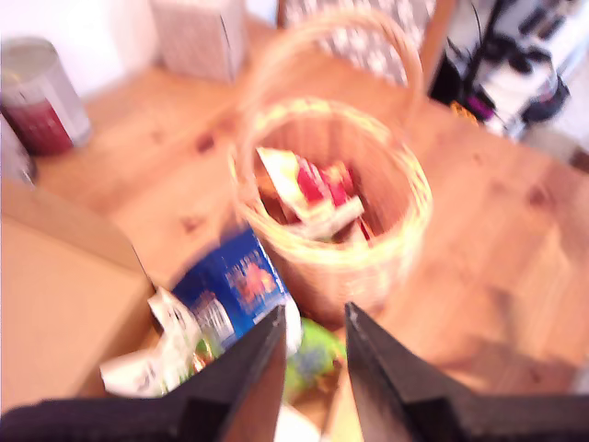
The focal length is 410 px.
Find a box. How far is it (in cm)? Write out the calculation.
Pixel: (201, 32)
Edges: (160, 40), (245, 40)
Size in pixels = 245 - 160 = 85 px
True size ~ 13.0 cm
Depth = focal length * true size / size in pixels = 410 * 13.0 / 85 = 62.7 cm
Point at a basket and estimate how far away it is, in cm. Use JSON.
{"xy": [324, 275], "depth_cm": 36.4}
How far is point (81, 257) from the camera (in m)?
0.393
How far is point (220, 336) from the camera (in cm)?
36.4
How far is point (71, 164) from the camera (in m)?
0.568
